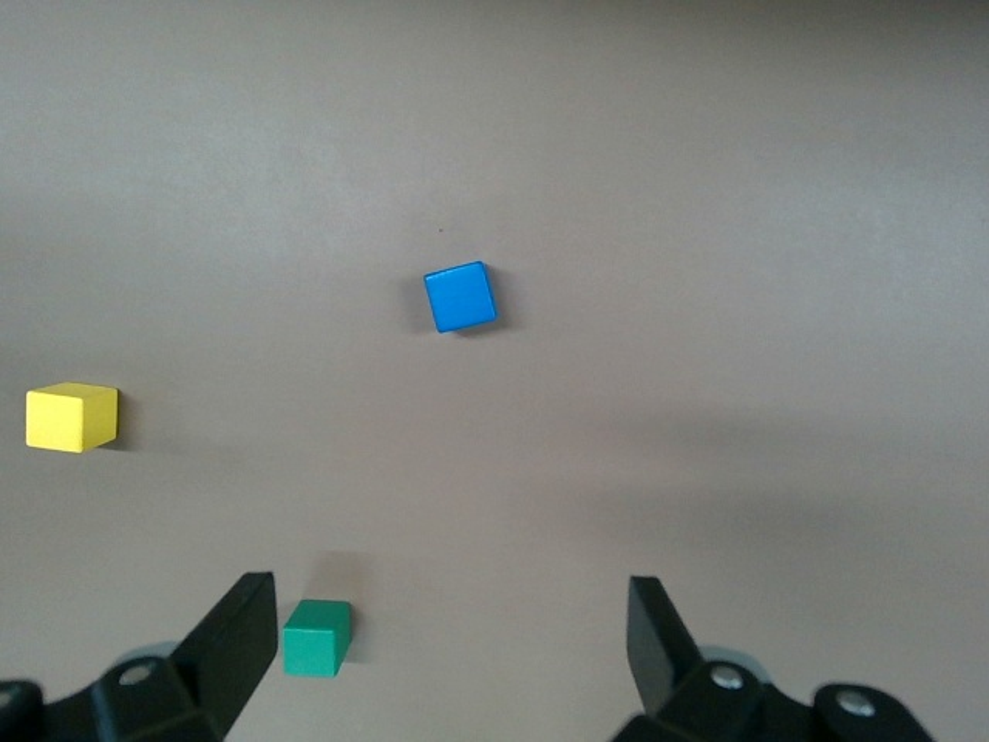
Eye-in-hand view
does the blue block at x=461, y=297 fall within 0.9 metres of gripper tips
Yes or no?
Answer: yes
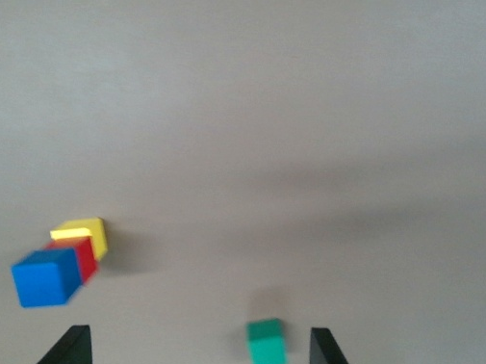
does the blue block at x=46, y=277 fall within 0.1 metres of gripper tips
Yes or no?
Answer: no
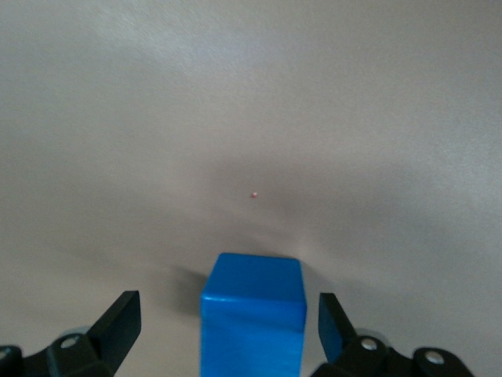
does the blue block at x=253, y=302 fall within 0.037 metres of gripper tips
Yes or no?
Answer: yes
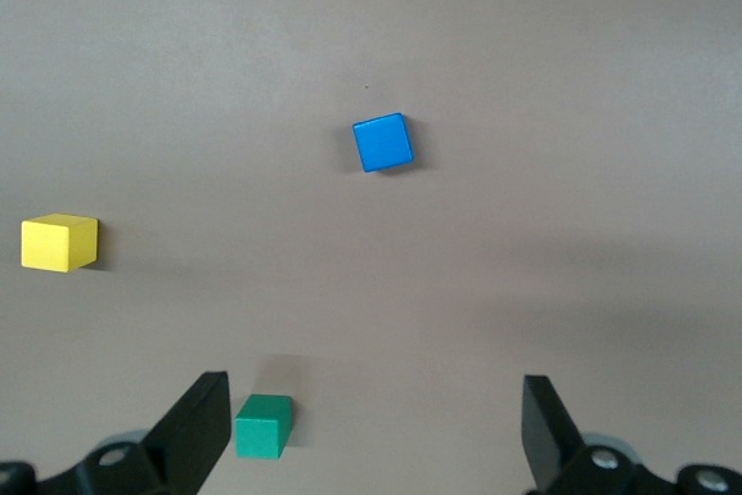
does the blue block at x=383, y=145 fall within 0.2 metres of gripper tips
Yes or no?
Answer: no
